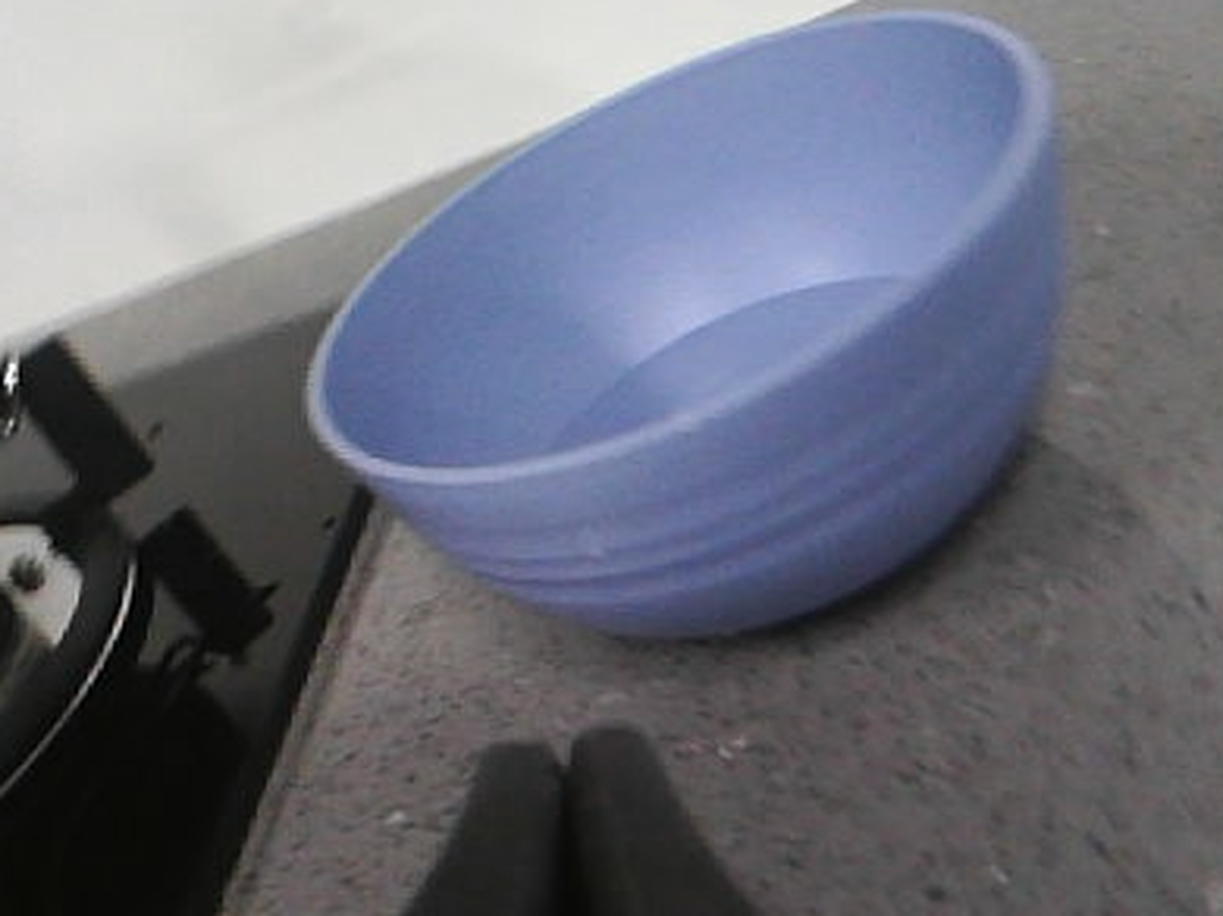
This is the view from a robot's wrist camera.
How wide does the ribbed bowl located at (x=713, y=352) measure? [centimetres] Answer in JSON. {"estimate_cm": 12.0}
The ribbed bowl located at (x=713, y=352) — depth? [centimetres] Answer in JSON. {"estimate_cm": 34.9}
